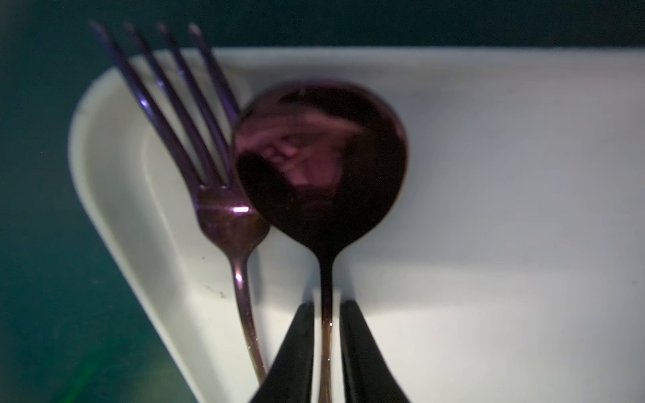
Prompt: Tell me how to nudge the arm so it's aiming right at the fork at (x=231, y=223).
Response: Left 1.2 in / up 2.0 in

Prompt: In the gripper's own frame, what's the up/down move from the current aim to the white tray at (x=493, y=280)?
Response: Up 0.9 in

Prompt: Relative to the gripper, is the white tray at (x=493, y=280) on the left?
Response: No

